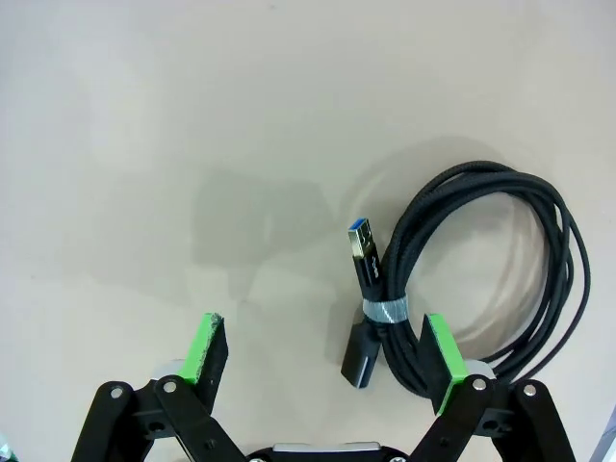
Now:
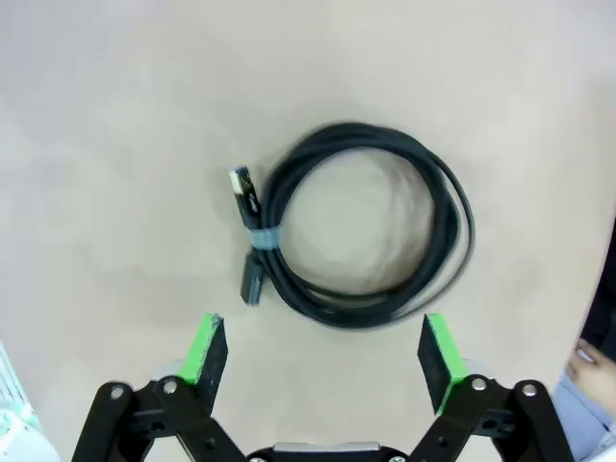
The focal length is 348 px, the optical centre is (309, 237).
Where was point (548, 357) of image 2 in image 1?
out of view
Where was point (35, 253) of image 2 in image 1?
out of view
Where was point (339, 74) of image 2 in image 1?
out of view
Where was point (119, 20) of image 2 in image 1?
out of view
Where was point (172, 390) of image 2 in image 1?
on the gripper
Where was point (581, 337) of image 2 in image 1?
out of view
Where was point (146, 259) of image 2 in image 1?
out of view
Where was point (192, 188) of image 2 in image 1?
out of view
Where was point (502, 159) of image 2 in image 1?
out of view
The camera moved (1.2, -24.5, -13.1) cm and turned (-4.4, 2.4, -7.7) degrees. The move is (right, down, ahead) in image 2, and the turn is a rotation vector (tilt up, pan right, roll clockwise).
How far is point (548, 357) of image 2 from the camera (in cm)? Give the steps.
Same point in image 1: out of view, so can't triangulate
Depth by eye ≈ 29.2 cm
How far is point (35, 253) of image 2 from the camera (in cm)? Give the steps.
Same point in image 1: out of view, so can't triangulate
Depth by eye ≈ 20.7 cm
